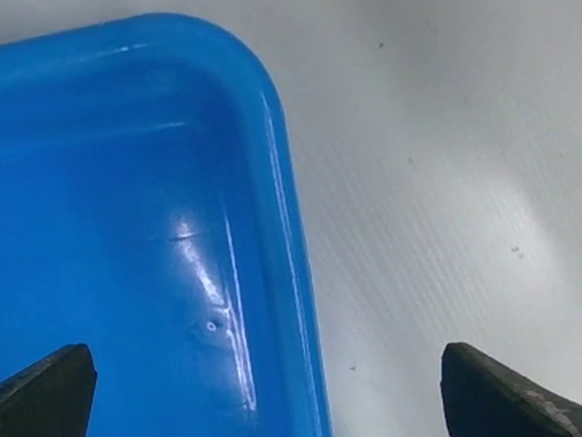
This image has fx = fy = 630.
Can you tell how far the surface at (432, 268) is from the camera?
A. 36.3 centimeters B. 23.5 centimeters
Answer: A.
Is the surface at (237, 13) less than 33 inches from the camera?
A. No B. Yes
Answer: B.
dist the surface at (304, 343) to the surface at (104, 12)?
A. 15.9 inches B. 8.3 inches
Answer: B.
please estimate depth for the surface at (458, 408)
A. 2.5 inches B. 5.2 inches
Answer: B.
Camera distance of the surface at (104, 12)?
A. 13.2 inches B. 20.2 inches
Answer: A.
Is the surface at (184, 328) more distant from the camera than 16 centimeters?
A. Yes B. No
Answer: A.
